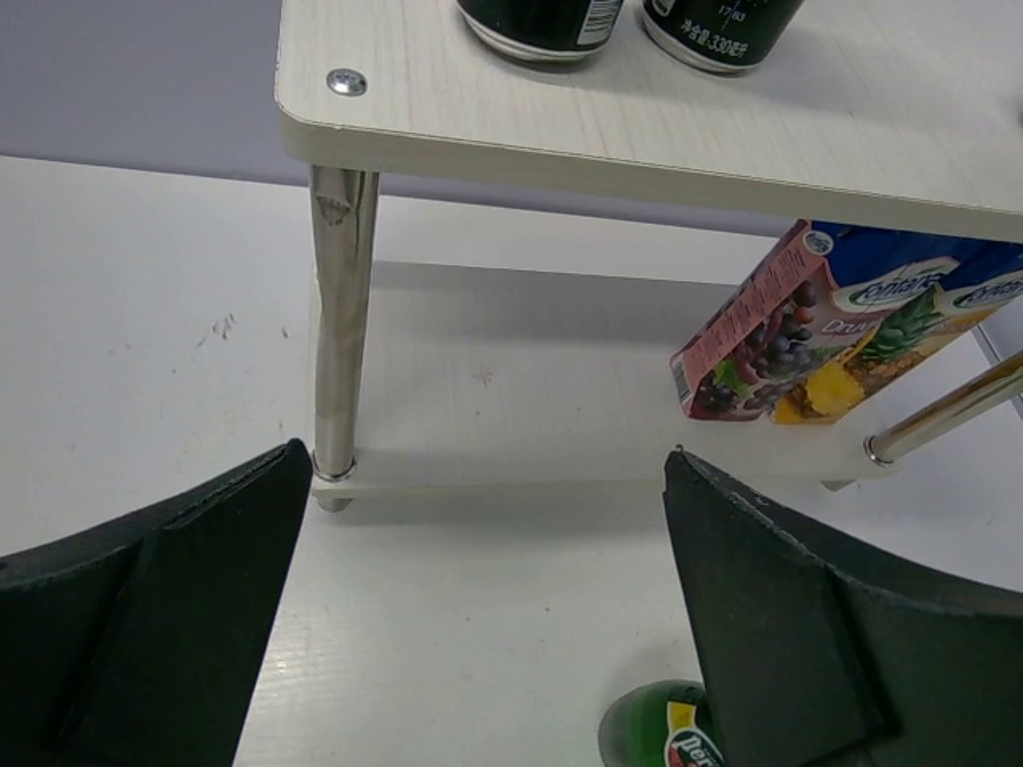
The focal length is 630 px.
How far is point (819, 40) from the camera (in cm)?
27.9
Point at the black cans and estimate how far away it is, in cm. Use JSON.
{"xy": [544, 24], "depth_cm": 19.6}
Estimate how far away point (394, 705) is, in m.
0.415
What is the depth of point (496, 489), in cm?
44.6
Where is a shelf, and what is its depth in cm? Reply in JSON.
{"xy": [895, 128], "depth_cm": 25.7}
